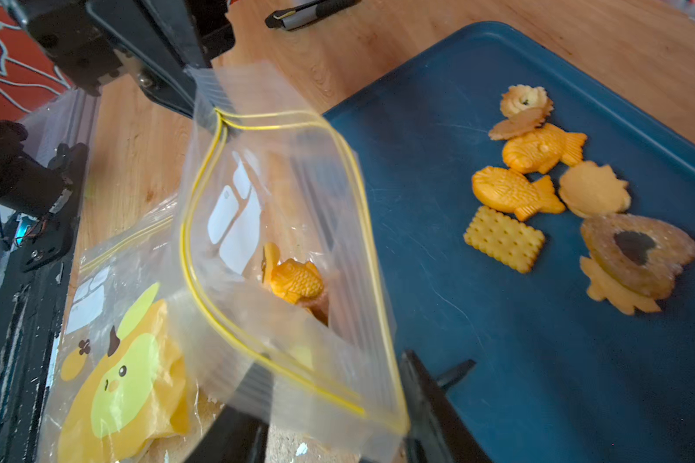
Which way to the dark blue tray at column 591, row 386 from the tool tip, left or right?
right
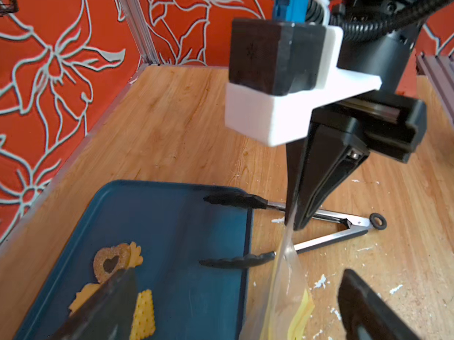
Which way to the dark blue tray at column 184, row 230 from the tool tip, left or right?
left
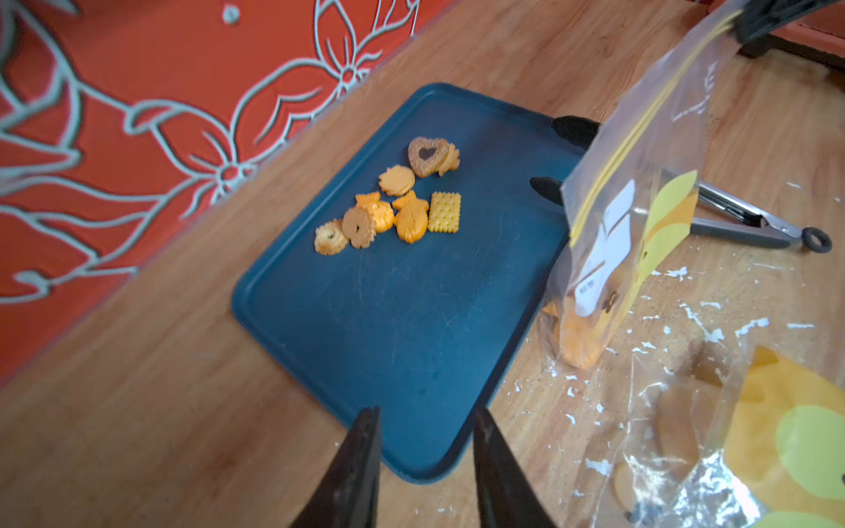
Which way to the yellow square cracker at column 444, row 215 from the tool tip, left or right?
right
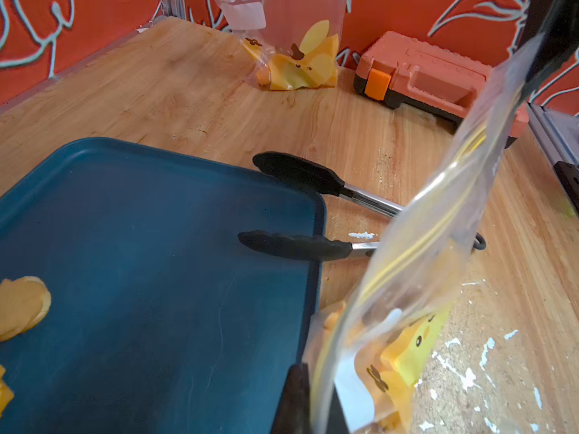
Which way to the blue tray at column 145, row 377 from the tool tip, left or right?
left
